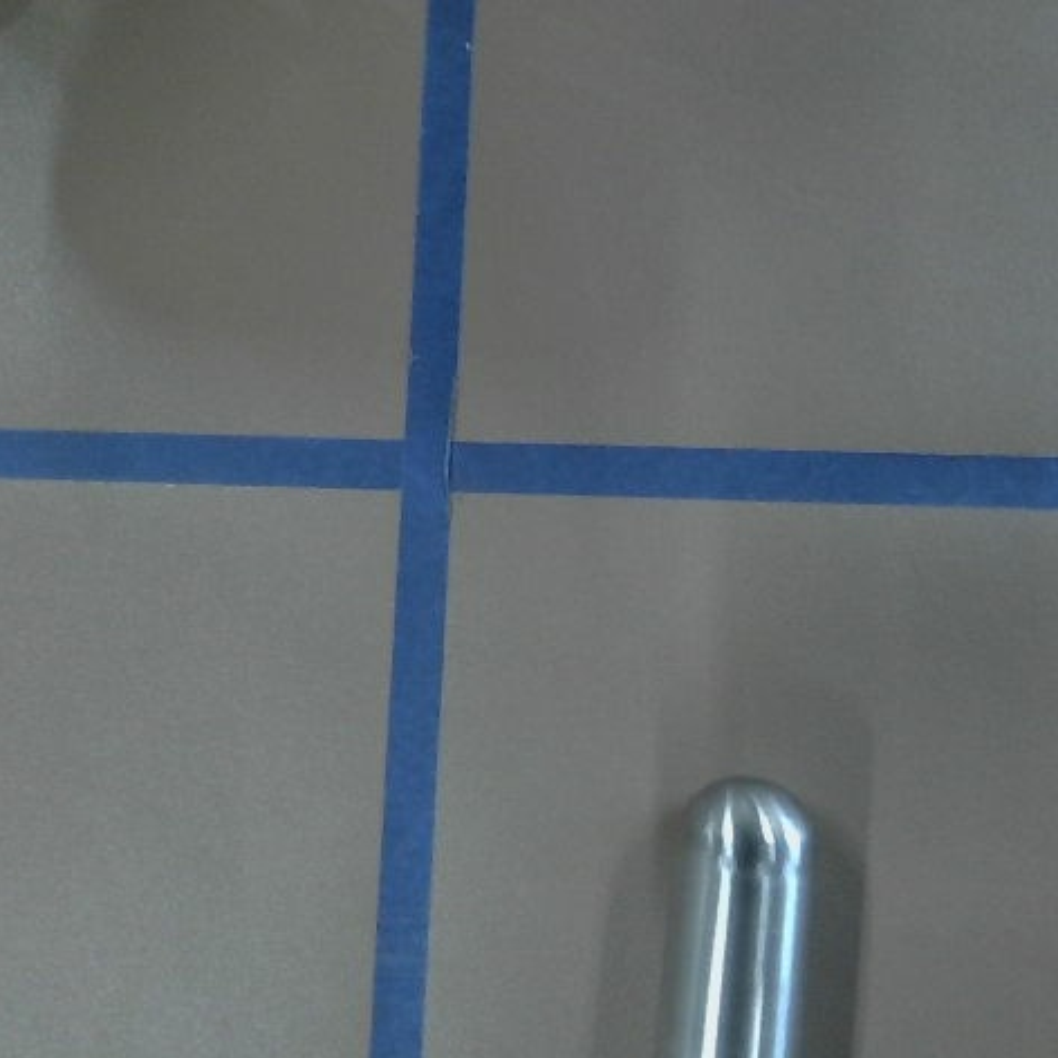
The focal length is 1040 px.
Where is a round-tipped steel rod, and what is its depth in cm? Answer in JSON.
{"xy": [747, 929], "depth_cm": 17.4}
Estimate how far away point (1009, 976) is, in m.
0.186
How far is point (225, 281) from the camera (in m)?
0.206
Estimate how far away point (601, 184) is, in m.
0.202
